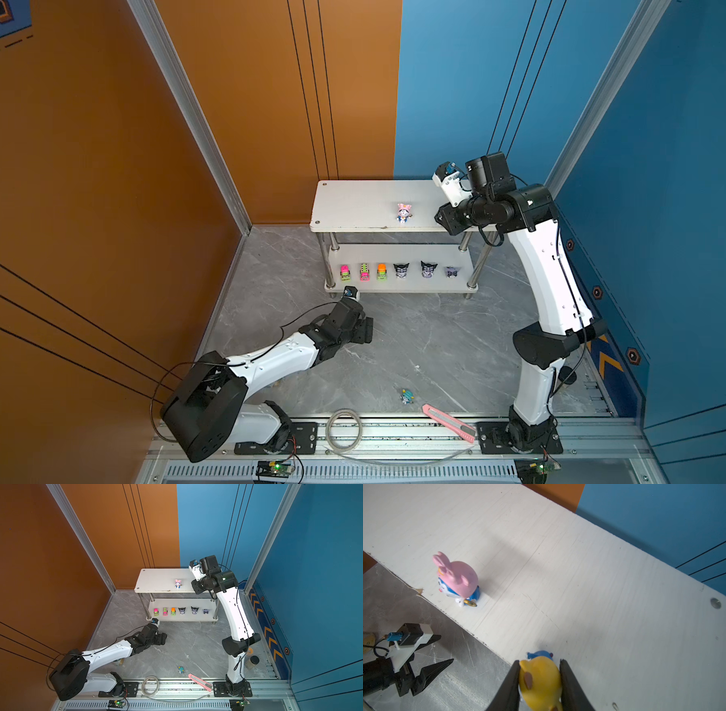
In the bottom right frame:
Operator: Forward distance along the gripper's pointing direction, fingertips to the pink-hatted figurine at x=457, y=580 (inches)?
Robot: 0.9
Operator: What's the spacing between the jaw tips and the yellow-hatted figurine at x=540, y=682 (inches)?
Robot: 0.8
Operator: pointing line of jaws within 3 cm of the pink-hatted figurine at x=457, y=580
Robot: no
